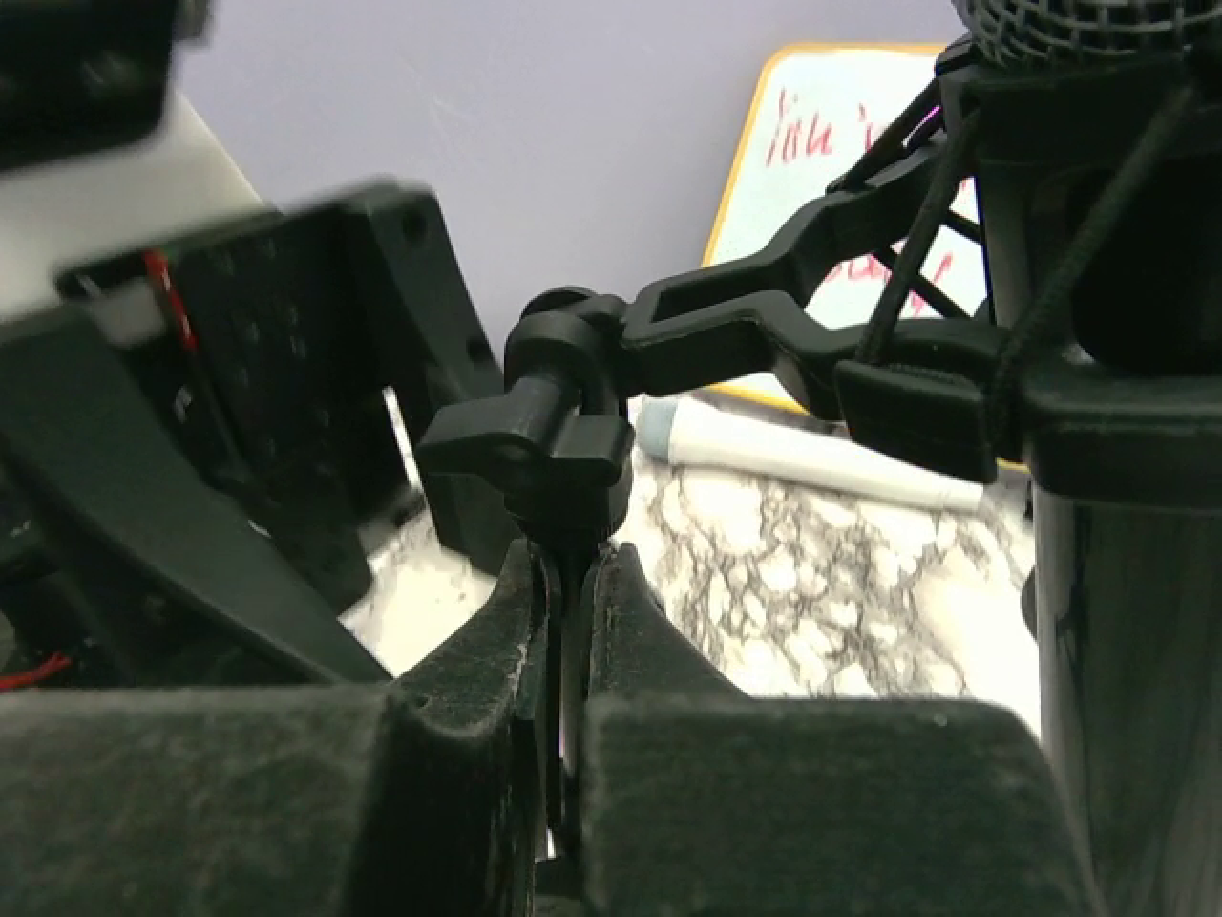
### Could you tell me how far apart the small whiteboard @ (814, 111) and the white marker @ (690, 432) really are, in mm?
274 mm.

